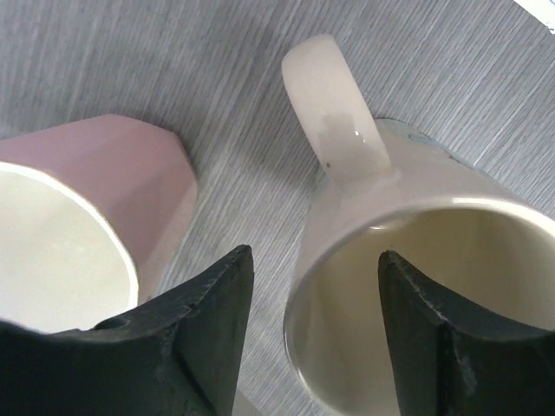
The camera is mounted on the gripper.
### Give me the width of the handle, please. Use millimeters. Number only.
19

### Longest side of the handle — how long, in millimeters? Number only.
43

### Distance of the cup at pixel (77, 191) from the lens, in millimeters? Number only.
119

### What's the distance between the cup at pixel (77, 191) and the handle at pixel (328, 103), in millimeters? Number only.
85

